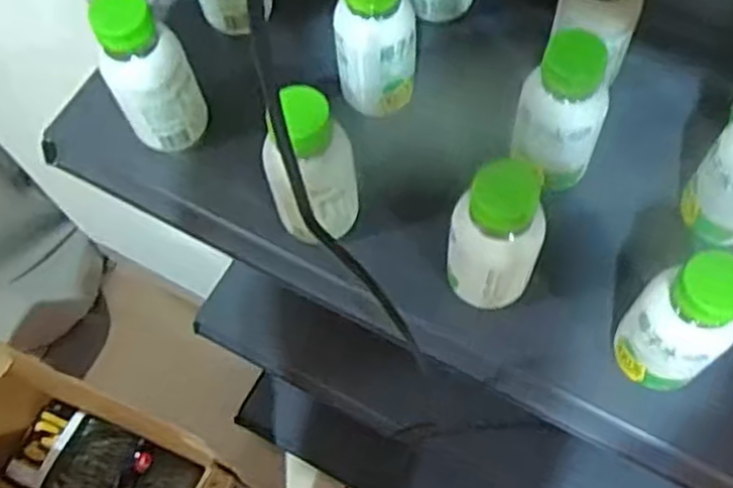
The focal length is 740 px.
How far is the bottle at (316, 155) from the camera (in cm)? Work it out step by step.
Opposite edges: (284, 87), (316, 243)
Actual size ~ 10.9 cm
Size in pixels = sqrt((316 - 284)**2 + (243 - 87)**2) = 159 px
Distance = focal length * actual size / size in pixels = 740 * 10.9 / 159 = 50.7 cm
